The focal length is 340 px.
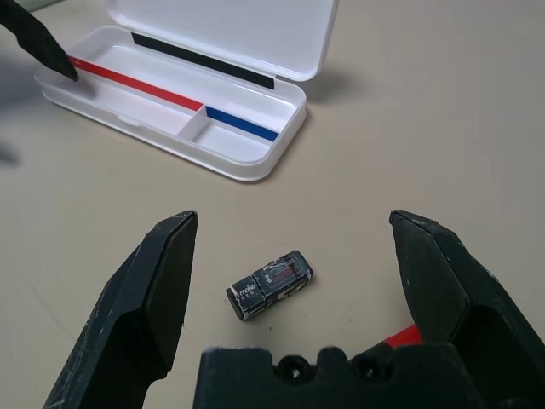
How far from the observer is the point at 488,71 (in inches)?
11.15

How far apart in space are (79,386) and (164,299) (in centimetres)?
2.9

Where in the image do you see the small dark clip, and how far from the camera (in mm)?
(271, 284), 167 mm

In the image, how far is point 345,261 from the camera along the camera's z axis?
0.185 metres

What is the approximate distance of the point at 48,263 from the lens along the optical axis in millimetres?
181

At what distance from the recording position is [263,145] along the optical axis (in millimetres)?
231

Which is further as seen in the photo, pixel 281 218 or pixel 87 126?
pixel 87 126

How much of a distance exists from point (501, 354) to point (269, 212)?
143mm

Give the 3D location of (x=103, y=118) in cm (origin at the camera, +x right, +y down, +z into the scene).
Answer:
(-11.5, -6.0, 23.3)

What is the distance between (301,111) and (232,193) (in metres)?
0.079

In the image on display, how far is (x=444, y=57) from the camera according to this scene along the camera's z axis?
29.4cm

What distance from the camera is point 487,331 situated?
75 millimetres

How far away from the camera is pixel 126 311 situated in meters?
0.073

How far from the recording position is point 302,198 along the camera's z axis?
8.21 inches

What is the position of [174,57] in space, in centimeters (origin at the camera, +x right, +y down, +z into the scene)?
(-7.7, -12.1, 27.5)

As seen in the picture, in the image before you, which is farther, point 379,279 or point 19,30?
point 19,30

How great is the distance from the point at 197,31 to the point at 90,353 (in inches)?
10.03

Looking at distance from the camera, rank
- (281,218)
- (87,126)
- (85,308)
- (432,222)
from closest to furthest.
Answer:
(432,222)
(85,308)
(281,218)
(87,126)
